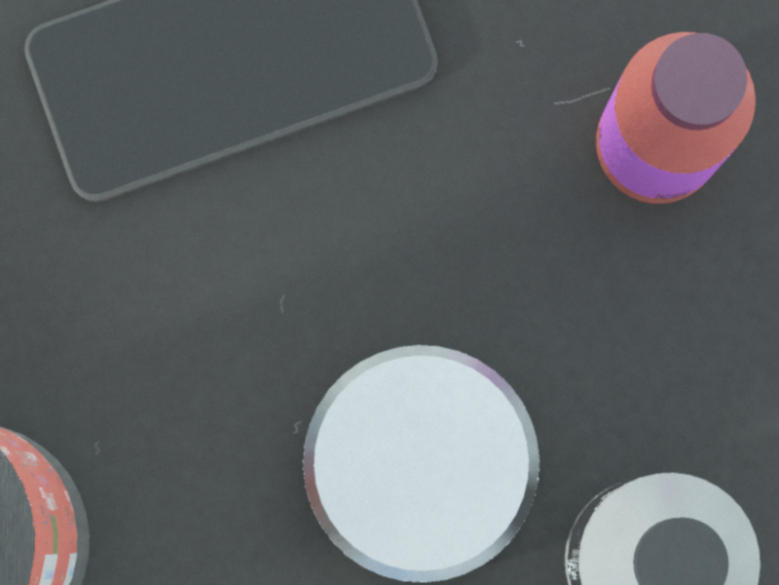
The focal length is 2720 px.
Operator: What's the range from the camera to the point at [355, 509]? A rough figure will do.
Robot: 97cm.
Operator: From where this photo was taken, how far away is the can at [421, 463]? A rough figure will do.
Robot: 97cm.
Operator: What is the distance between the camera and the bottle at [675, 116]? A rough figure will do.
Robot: 88cm.
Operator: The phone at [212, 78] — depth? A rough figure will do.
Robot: 101cm.
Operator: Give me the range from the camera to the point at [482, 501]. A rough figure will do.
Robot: 97cm.
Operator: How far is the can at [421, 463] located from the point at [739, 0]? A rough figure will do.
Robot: 22cm.
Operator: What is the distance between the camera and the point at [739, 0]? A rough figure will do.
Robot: 103cm.
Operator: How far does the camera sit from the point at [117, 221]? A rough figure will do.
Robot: 102cm.
